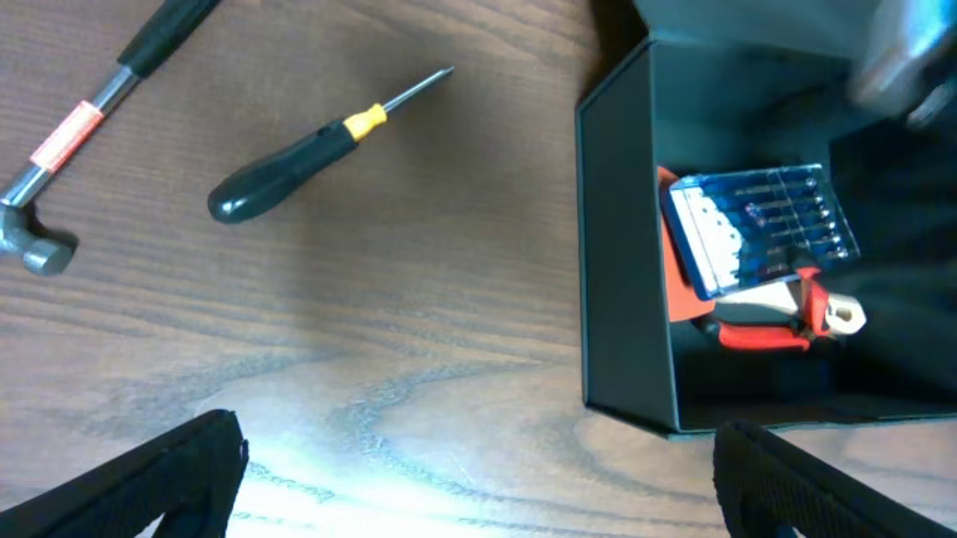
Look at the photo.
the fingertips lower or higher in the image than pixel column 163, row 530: higher
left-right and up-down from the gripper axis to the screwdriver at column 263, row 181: left by 4.1 inches; up by 0.3 inches
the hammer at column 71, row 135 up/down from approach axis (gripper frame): up by 1.2 inches
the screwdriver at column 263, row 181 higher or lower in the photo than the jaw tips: higher
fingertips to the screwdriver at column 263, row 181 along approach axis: 6.2 inches
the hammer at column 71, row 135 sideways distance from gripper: left by 7.5 inches
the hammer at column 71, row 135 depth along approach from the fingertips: 6.2 inches
